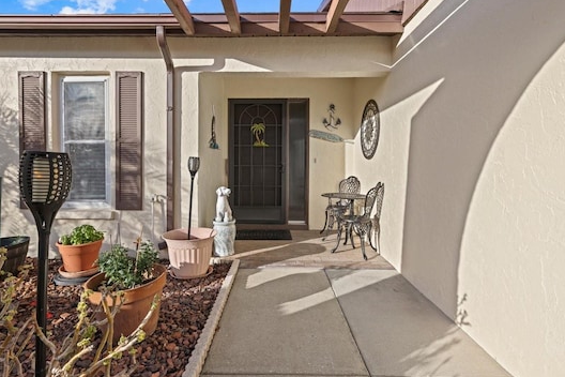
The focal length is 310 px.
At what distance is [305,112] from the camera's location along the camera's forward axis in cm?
529

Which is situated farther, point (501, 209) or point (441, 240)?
point (441, 240)

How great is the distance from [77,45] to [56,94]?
621mm

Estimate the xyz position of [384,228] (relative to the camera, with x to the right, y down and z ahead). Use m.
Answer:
(1.23, 0.48, 3.87)

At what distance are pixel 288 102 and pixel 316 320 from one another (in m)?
3.79

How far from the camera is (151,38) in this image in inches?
135

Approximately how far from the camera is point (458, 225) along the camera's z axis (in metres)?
2.46

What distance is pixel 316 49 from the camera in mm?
3582

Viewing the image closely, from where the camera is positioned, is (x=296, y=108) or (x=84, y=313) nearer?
(x=84, y=313)

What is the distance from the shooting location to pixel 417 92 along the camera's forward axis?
3.04 metres

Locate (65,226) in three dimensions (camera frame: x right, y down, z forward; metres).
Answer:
(-2.54, 0.44, 3.51)

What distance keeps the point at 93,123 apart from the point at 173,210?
1.41 meters

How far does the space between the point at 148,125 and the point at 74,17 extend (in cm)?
129

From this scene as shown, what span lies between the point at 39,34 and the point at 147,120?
4.77ft

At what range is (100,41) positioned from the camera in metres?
3.39

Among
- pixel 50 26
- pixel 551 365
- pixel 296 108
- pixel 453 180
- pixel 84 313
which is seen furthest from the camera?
pixel 296 108

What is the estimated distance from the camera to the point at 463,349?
217 centimetres

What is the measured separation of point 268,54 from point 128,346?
130 inches

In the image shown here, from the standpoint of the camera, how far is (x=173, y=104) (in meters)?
3.49

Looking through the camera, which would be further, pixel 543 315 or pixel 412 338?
pixel 412 338

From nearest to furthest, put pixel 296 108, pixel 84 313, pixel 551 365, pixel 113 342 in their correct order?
pixel 84 313 → pixel 551 365 → pixel 113 342 → pixel 296 108

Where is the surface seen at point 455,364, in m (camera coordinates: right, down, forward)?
(1.06, 1.08, 2.02)

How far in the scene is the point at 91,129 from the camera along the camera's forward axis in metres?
3.54
